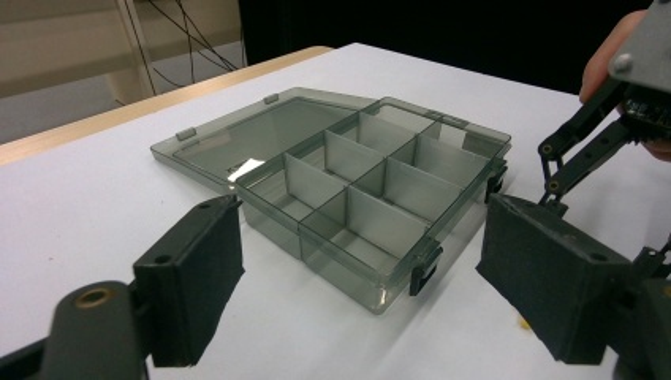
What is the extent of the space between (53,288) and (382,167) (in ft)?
0.77

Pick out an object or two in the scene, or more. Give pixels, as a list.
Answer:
- box (372, 197)

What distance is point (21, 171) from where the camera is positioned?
31.3cm

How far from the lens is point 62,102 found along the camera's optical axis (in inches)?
77.51

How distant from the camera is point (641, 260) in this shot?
16.9 centimetres

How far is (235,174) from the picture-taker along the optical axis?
315mm

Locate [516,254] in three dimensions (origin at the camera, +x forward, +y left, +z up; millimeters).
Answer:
(85, -45, -16)

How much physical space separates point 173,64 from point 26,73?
0.78 metres

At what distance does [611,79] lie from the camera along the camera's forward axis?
7.18 inches

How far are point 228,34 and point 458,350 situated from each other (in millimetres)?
1881

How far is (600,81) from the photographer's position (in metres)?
0.20

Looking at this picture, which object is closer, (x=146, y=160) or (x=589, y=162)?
(x=589, y=162)

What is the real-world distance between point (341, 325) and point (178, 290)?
15.1 centimetres

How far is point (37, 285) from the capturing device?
0.711ft

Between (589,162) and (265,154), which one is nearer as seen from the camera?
(589,162)

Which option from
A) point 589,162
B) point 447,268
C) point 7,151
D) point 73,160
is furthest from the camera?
point 7,151

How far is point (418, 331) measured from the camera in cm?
19.8

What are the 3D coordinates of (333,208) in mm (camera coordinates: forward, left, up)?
(232, 2, -12)
